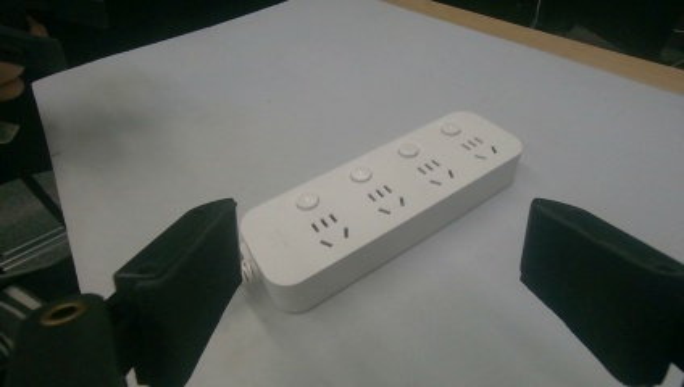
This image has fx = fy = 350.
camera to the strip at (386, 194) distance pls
That's 228 millimeters.
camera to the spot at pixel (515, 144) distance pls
That's 252 millimeters.
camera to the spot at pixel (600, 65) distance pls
That's 404 millimeters.
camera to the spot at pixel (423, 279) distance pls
That's 218 millimeters.
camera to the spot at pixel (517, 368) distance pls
That's 179 millimeters.
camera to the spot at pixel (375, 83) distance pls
That's 393 millimeters.
